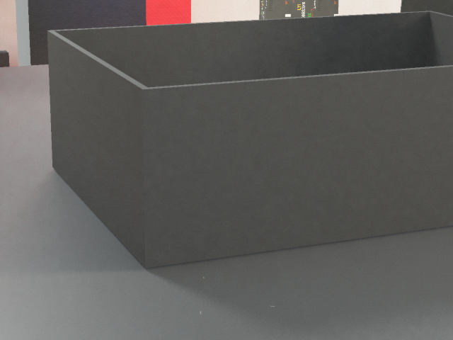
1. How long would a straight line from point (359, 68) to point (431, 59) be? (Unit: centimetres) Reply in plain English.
Point (359, 68) and point (431, 59) are 7.5 centimetres apart.
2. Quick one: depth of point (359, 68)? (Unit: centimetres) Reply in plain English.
The distance between the lens and point (359, 68) is 102.1 centimetres.
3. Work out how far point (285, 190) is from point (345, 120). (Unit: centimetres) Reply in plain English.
The distance from point (285, 190) to point (345, 120) is 6.4 centimetres.
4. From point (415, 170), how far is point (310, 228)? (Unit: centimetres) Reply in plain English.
Measured point to point, point (415, 170) and point (310, 228) are 9.0 centimetres apart.
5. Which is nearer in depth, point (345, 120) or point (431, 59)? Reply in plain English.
Between point (345, 120) and point (431, 59), the one more in the foreground is point (345, 120).
